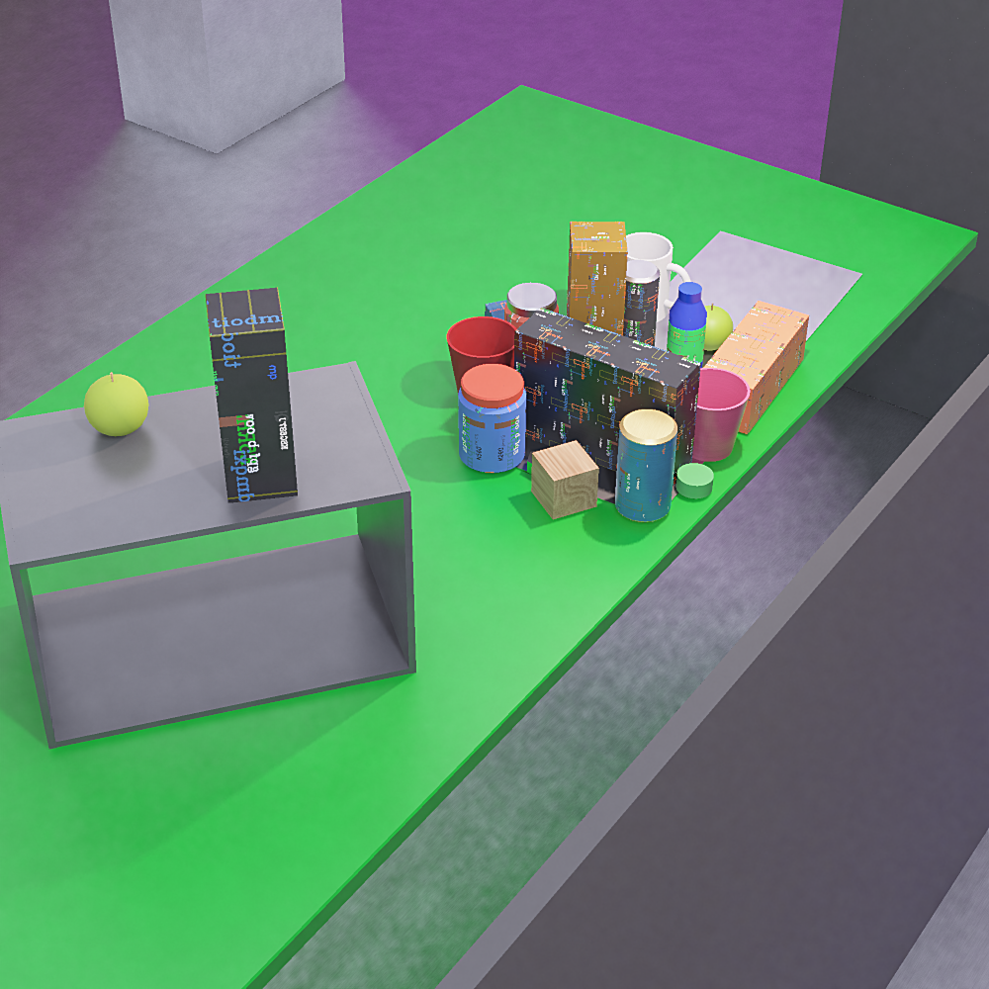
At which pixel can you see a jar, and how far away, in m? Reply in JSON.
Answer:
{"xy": [492, 418], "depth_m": 2.138}

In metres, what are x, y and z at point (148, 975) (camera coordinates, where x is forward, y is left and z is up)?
(1.634, 0.311, -0.433)

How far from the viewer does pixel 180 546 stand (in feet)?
6.868

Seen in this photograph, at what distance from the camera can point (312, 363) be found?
238.0 centimetres

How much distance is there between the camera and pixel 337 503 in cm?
176.3

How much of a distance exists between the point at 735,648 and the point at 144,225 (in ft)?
8.992

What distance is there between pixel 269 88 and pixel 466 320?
6.725 ft

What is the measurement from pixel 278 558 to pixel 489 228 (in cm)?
77.9

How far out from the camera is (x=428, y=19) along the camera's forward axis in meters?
4.666

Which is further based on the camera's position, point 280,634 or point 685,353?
point 685,353

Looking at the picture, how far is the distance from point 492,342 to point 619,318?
0.574ft

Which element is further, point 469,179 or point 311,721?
point 469,179

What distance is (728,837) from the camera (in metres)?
1.483

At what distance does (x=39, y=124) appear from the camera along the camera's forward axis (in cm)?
421.1

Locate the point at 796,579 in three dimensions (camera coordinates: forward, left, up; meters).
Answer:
(1.432, -0.238, -0.067)

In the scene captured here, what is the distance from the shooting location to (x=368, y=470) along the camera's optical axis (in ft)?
5.919

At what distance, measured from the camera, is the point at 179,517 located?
1.745 meters

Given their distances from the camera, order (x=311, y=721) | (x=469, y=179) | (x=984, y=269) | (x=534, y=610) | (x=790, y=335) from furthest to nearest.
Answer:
(x=984, y=269) > (x=469, y=179) > (x=790, y=335) > (x=534, y=610) > (x=311, y=721)
